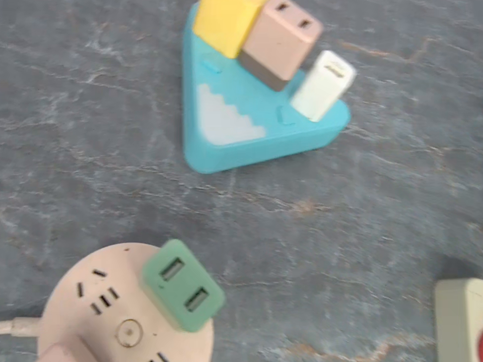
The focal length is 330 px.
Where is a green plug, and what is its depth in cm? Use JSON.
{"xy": [181, 286], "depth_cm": 16.2}
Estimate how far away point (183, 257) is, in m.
0.17
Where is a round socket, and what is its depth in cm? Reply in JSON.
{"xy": [122, 351], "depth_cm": 19.2}
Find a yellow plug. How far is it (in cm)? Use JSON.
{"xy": [229, 8], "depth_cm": 22.1}
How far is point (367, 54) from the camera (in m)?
0.32
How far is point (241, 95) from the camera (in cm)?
23.5
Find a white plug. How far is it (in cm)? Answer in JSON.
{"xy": [320, 85], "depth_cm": 22.4}
